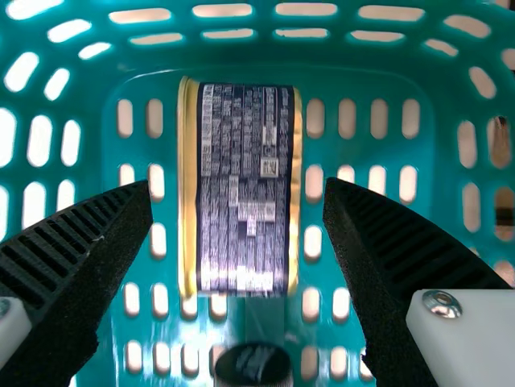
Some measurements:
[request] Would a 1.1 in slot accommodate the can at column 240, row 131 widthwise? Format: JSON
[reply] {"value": false}
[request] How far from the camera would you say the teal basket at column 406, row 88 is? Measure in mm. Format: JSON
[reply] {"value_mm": 176}
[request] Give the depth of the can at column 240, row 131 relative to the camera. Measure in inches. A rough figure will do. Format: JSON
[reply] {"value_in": 5}
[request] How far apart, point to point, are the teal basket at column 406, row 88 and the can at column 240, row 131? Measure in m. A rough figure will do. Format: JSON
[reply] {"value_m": 0.11}
